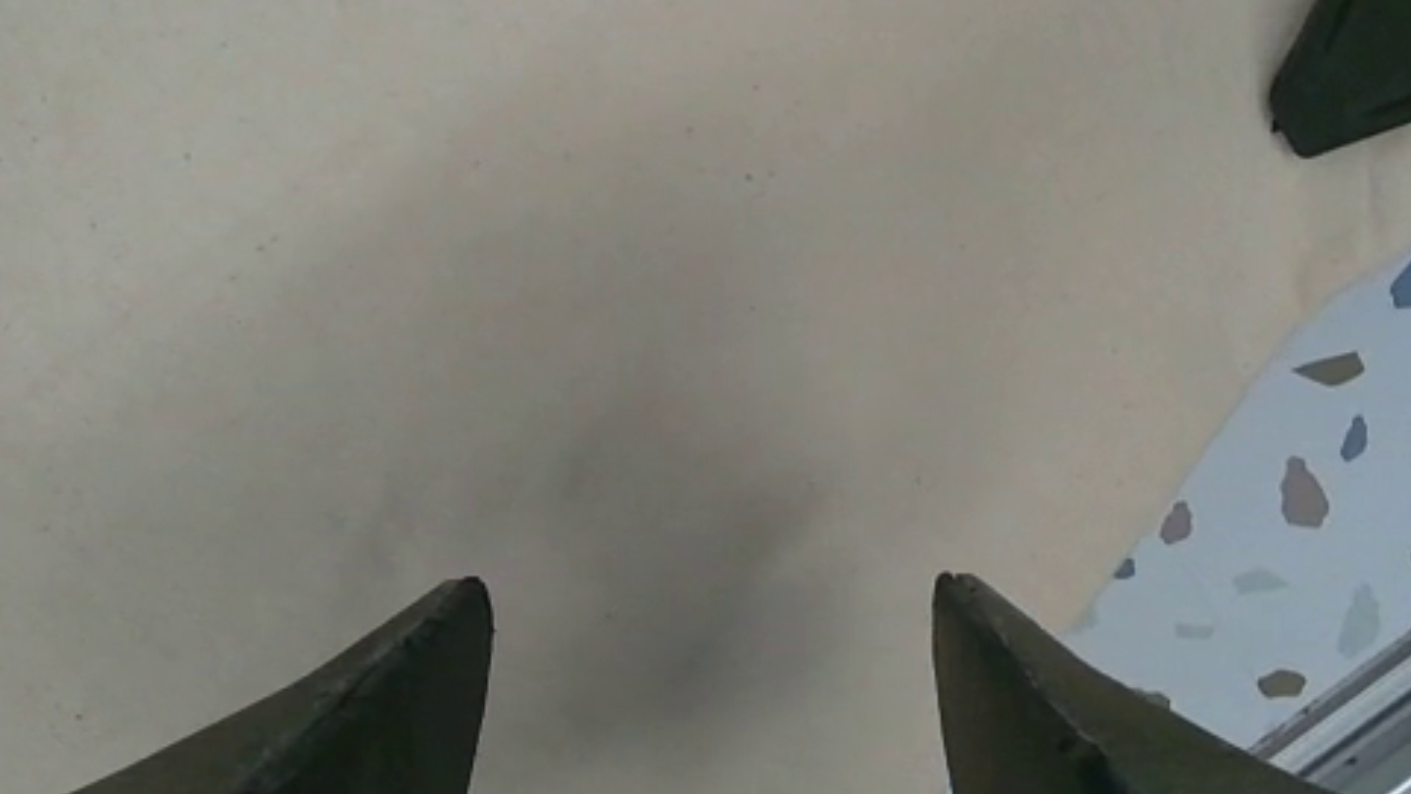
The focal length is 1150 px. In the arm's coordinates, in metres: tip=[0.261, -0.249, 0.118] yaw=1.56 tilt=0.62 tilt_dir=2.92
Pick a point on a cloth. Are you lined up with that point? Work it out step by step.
Cloth: at (651, 160)
Spot straight below the gripper: (685, 492)
Error right in the picture ≈ -0.005 m
Error up in the picture ≈ 0.053 m
Picture right, in the arm's axes = (cos(yaw), sin(yaw)) = (cos(1.56), sin(1.56)) = (0.011, 1.000)
Picture up, in the arm's axes = (-sin(yaw), cos(yaw)) = (-1.000, 0.011)
Move = error right · picture right + error up · picture up = -0.005 · (0.011, 1.000) + 0.053 · (-1.000, 0.011) = (-0.053, -0.004) m
Goal = tip + move = (0.261, -0.249) + (-0.053, -0.004) = (0.208, -0.253) m
Distance to move = √((-0.053)² + (-0.004)²) = 0.053 m
Lined up (within 0.02 m)? 0.053 ≥ 0.02, so no
